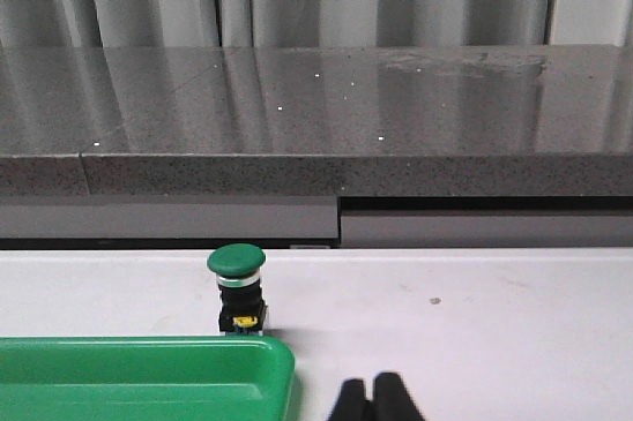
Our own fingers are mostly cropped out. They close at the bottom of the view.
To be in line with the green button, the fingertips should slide nine centimetres to the left.
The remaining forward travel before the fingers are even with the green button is twenty-six centimetres.
